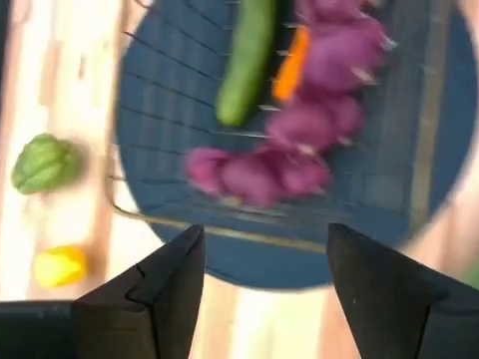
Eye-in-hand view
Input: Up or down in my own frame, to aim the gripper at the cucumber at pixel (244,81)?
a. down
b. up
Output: b
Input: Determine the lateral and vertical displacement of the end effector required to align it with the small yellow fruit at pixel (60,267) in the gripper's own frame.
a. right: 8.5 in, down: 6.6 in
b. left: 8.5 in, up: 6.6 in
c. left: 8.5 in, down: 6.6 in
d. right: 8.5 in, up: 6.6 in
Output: c
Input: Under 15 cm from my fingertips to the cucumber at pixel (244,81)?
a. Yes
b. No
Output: b
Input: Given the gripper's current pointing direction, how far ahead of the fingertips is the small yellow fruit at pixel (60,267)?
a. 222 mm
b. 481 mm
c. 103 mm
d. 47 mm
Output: a
